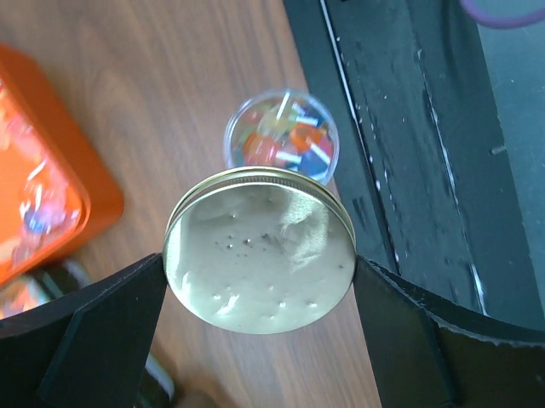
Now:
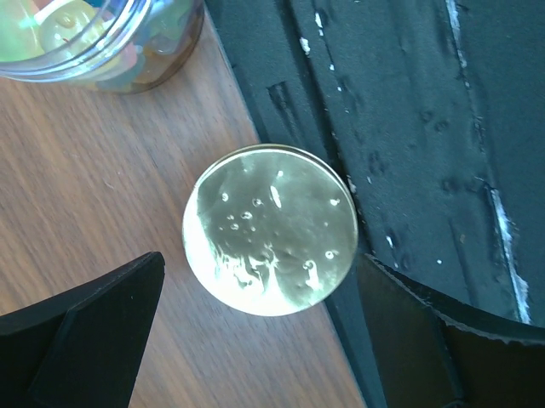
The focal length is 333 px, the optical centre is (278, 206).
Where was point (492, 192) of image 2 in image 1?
[471, 266]
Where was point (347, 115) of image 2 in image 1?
[397, 220]
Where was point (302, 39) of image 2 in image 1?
[377, 182]
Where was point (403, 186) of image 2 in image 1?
[424, 259]
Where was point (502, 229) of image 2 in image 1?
[478, 287]
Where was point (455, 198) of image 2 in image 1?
[452, 268]
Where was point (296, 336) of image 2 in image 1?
[358, 341]
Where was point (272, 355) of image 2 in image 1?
[342, 353]
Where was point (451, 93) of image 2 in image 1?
[450, 215]
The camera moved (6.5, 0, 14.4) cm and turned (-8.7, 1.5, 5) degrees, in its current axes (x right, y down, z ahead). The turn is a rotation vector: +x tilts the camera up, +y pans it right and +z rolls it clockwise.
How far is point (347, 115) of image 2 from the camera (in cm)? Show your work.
Match in image 1: (397, 220)
Lens distortion: small
Corrected for the turn = (397, 220) rotated by (8.7, -1.5, -5) degrees = (387, 159)
Disparity in y = 159 − 115 = 44 px
Pixels from centre = 159 − 206 = -47 px
Depth = (focal length × move down − pixels from centre × move ahead) / disparity = (333 × 0 − (-47) × 14.4) / 44 = (0 − (-676.8)) / 44 = 676.8 / 44 = 15.4 cm
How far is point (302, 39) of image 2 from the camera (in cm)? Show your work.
Match in image 1: (377, 182)
Lens distortion: small
Corrected for the turn = (377, 182) rotated by (8.7, -1.5, -5) degrees = (365, 122)
Disparity in y = 122 − 39 = 83 px
Pixels from centre = 122 − 206 = -84 px
Depth = (focal length × move down − pixels from centre × move ahead) / disparity = (333 × 0 − (-84) × 14.4) / 83 = (0 − (-1209.6)) / 83 = 1209.6 / 83 = 14.6 cm
